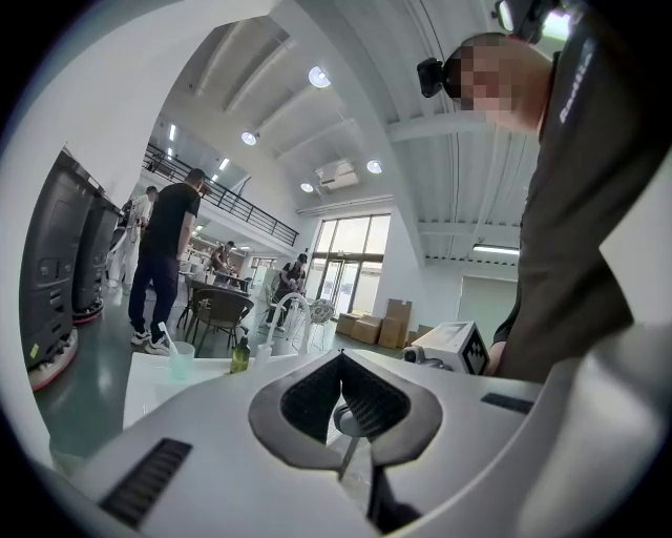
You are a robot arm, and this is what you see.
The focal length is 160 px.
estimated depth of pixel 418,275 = 4.12 m
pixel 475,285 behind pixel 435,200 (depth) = 1.35 m
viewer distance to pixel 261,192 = 5.48 m
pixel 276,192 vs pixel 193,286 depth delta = 4.78 m
